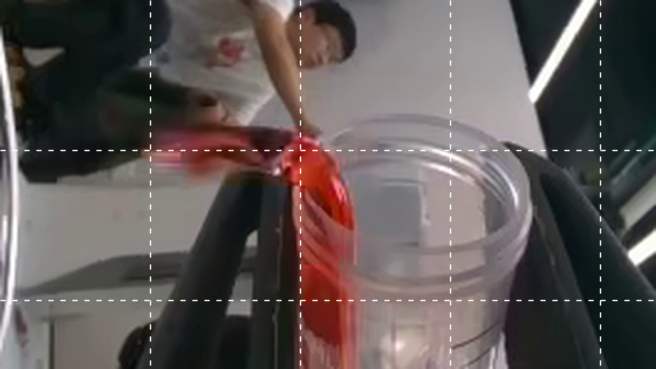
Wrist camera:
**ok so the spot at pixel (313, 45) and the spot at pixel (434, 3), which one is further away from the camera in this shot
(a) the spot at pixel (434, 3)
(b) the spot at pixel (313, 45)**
a

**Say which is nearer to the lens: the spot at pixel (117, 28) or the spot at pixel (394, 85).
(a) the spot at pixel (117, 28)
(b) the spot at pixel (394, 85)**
a

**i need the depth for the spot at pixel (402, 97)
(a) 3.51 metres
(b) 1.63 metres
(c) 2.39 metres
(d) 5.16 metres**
a

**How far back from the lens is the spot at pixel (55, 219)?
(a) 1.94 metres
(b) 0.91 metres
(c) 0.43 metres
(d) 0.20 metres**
a

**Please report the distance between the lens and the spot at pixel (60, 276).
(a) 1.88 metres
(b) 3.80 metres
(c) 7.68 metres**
a

